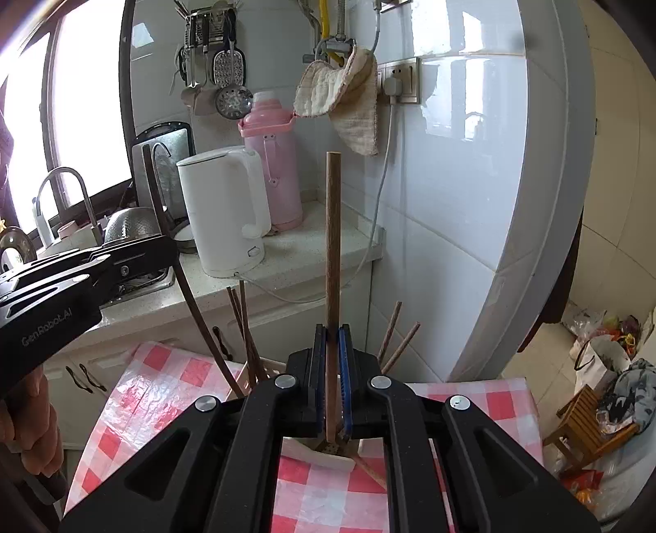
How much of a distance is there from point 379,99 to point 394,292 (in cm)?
42.9

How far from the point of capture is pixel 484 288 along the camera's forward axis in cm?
33.6

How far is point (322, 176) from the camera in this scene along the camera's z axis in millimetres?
789

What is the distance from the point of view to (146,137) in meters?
0.644

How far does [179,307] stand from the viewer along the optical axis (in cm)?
43.9

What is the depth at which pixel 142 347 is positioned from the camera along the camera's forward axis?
1.446 feet

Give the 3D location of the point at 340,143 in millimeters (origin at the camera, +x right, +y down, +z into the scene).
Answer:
(28, -342, 617)

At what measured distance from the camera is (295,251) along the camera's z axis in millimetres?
569

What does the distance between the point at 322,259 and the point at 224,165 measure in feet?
0.901

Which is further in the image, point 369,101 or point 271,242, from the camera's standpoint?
point 271,242

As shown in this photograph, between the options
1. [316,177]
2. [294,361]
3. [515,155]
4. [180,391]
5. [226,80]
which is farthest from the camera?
[316,177]

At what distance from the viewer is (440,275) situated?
1.393ft

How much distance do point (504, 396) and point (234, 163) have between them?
0.627m

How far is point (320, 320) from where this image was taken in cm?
65.6

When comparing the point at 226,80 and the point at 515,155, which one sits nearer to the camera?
the point at 515,155

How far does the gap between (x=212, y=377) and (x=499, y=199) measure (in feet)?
1.784

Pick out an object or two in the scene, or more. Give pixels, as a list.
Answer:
- lighter brown chopstick (332, 247)

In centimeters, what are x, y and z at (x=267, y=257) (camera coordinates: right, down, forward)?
(-13.8, -3.1, 55.5)
